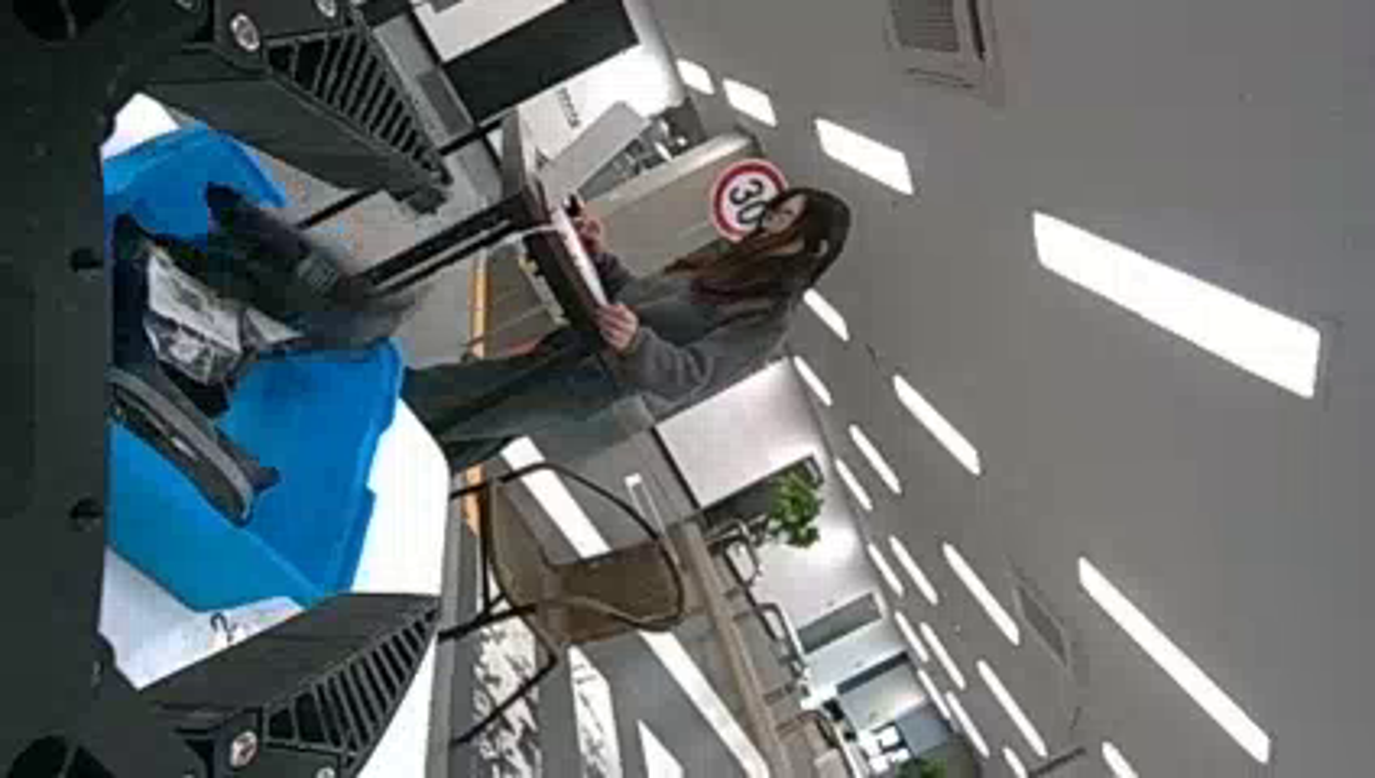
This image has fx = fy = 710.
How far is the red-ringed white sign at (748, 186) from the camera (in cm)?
396.2
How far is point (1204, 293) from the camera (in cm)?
231.8
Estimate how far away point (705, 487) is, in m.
9.295
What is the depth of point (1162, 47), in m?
2.140
